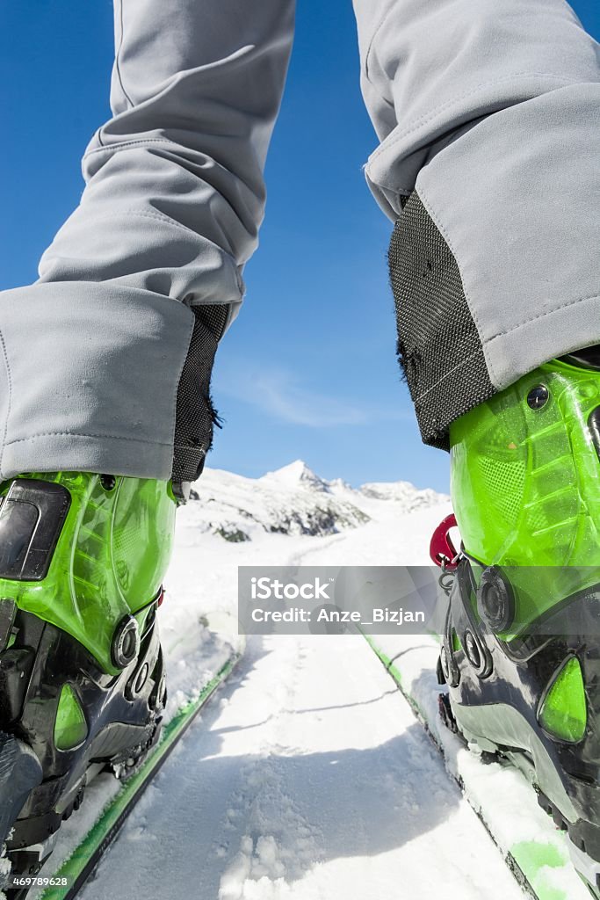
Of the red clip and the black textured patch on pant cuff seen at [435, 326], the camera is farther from the red clip.
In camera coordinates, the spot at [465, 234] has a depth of 0.376 meters.
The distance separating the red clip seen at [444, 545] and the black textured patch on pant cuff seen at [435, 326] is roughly 0.188 meters.
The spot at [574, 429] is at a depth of 0.362 meters.
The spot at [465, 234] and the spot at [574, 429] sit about 0.133 meters from each other.
